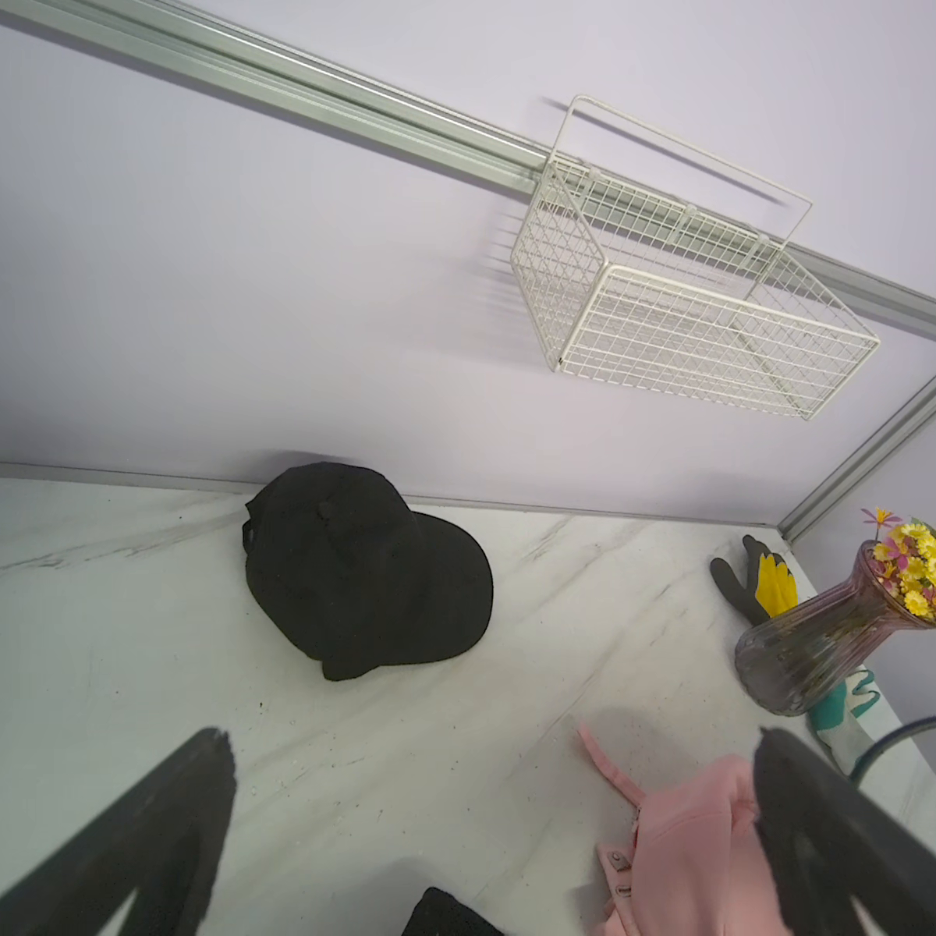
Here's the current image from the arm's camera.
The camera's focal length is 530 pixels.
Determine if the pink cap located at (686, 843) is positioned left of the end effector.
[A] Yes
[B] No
[B]

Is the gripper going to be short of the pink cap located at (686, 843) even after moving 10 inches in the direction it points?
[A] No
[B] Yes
[A]

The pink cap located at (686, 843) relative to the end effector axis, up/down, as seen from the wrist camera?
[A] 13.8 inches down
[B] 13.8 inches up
[A]

